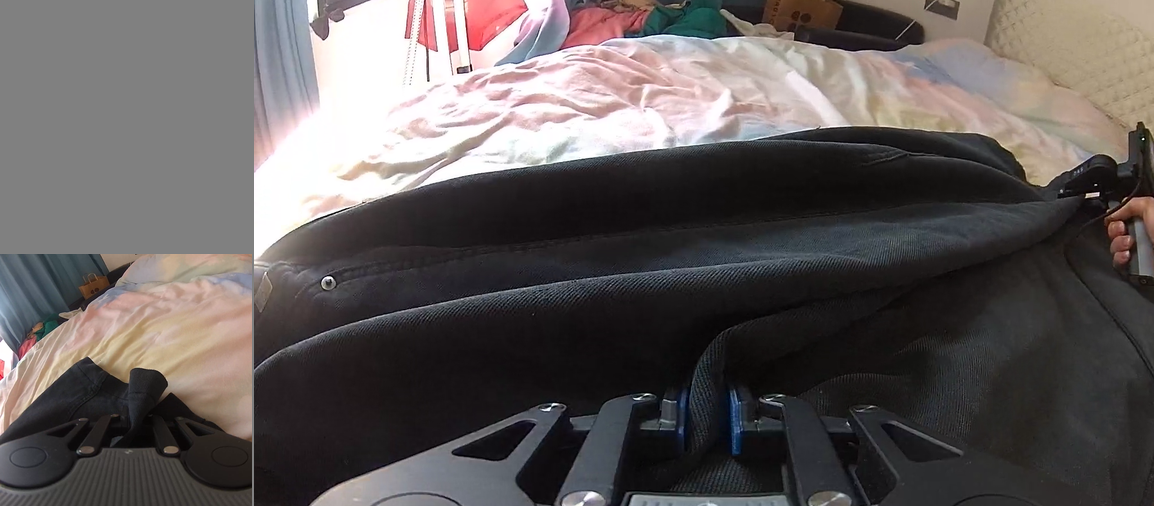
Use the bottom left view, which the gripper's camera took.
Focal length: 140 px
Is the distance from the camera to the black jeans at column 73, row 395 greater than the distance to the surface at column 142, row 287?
no

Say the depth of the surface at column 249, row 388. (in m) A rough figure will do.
0.10 m

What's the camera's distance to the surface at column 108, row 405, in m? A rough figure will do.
0.17 m

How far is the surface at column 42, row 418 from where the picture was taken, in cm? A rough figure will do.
20 cm

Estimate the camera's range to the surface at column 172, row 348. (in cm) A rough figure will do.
19 cm

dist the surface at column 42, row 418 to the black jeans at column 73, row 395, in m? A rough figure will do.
0.07 m

